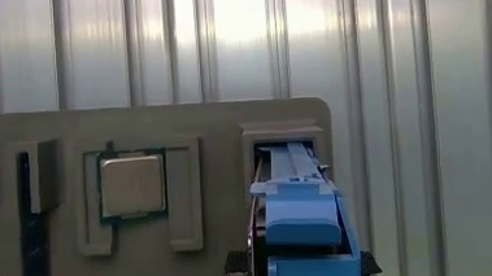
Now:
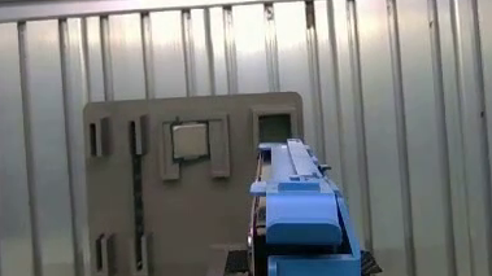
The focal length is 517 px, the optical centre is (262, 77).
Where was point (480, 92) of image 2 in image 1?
out of view
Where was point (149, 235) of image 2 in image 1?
out of view
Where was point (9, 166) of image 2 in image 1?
out of view
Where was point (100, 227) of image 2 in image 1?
out of view
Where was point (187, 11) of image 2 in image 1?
out of view
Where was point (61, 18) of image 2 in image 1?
out of view
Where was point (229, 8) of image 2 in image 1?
out of view
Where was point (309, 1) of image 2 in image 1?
out of view
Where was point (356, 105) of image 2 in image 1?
[423, 122]
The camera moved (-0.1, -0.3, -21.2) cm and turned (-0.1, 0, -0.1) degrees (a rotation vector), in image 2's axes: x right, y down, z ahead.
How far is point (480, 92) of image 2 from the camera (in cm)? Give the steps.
In image 1: out of view, so can't triangulate
Depth ~ 50.5 cm
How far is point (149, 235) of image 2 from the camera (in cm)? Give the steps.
In image 1: out of view, so can't triangulate
Depth ~ 48.2 cm
